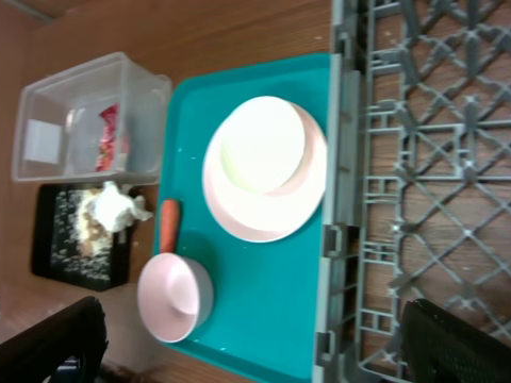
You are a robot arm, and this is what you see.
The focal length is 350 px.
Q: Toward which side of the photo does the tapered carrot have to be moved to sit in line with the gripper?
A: right
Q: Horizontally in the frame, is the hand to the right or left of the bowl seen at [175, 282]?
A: right
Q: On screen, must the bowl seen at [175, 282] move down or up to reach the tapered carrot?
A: up
